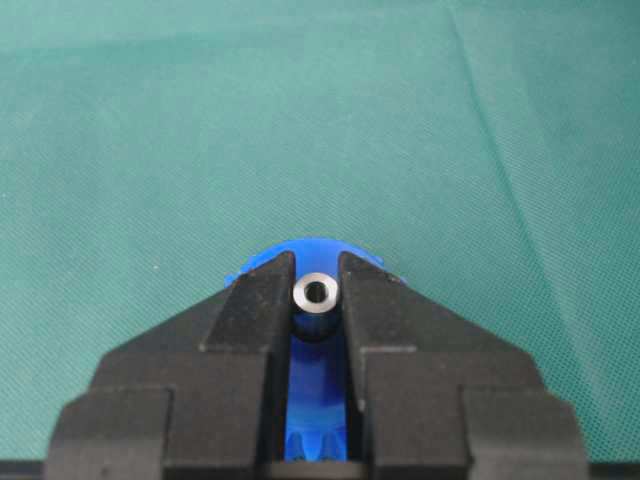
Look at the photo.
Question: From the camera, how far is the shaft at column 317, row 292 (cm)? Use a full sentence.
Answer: The shaft at column 317, row 292 has a depth from the camera of 14.3 cm.

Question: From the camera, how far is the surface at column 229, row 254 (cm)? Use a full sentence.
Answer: The surface at column 229, row 254 has a depth from the camera of 22.7 cm.

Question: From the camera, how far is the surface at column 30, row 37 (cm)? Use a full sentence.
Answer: The surface at column 30, row 37 has a depth from the camera of 28.1 cm.

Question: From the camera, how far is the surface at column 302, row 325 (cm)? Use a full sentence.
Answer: The surface at column 302, row 325 has a depth from the camera of 14.1 cm.

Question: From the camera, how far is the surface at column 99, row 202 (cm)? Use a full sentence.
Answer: The surface at column 99, row 202 has a depth from the camera of 23.8 cm.

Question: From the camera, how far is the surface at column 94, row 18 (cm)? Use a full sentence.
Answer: The surface at column 94, row 18 has a depth from the camera of 28.7 cm.

